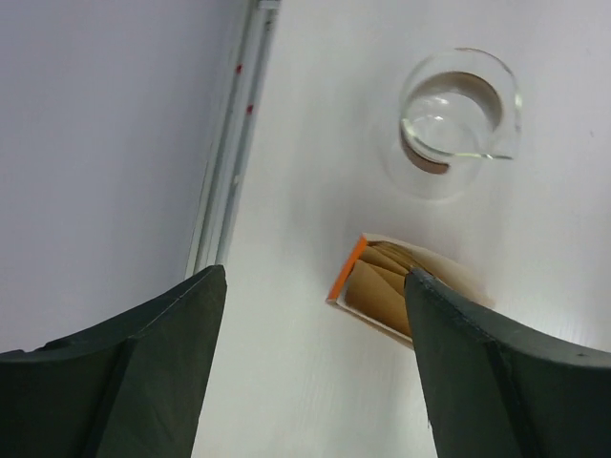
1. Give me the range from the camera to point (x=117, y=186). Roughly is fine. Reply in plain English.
The depth is 13 in.
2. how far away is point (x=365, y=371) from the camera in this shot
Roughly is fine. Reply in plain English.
About 14 in.
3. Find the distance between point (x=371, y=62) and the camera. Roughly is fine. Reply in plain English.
Close to 15 in.
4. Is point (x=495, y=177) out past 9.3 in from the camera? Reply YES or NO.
YES
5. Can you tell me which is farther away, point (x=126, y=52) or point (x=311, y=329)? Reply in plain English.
Point (x=311, y=329) is further.
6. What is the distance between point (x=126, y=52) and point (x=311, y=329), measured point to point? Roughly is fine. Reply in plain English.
My estimate is 12 in.
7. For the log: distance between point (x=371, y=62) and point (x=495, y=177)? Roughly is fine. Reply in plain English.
roughly 7 in
